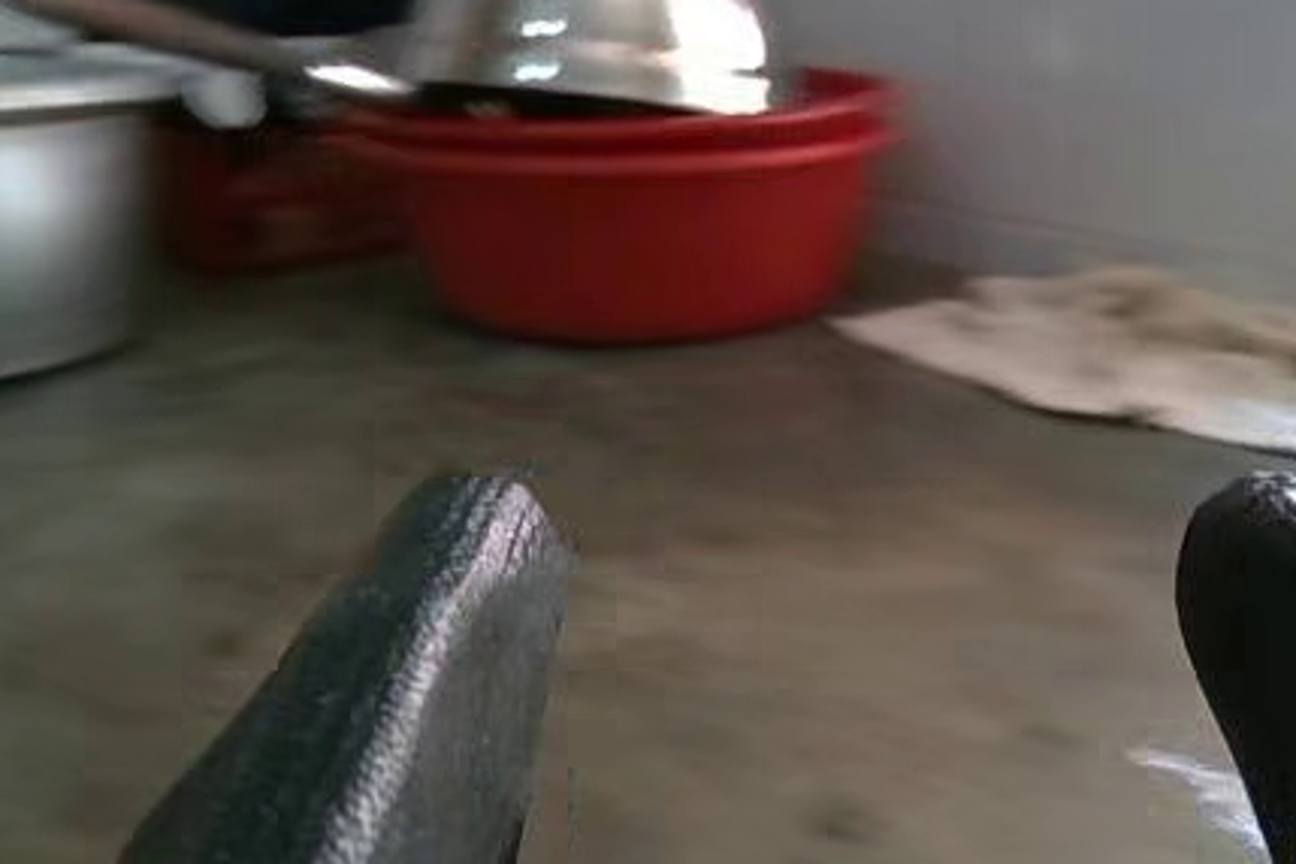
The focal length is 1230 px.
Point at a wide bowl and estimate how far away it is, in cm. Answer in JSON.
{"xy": [563, 19], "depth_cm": 56.6}
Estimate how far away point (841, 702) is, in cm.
30.0
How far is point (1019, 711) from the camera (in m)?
0.296
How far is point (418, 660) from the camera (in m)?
0.069
